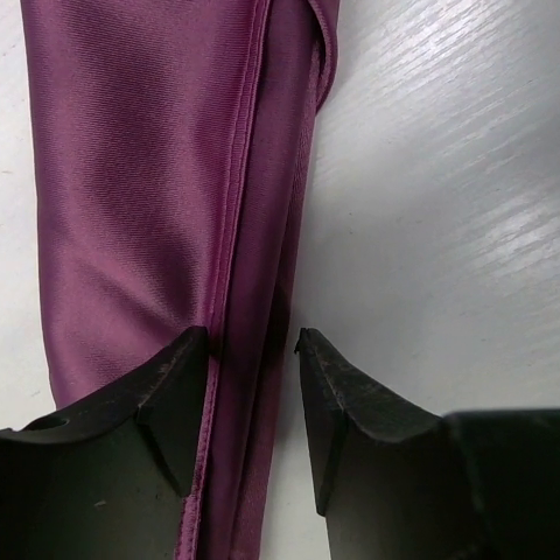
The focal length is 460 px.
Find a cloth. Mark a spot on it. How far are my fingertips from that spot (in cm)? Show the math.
Where the fingertips would meet: at (252, 336), depth ≈ 14.9 cm
Cloth: at (175, 105), depth ≈ 13.6 cm
Forward = object depth − fingertip depth = 13.6 − 14.9 = -1.3 cm
Right of the fingertips ≈ -2.3 cm
Down from the fingertips ≈ -7.0 cm
Straight-line distance = √(forward² + right² + down²) = √((-1.3)² + (-2.3)² + (-7.0)²) = 7.5 cm
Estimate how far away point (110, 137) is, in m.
0.138
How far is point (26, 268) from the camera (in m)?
0.170
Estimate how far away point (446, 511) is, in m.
0.034
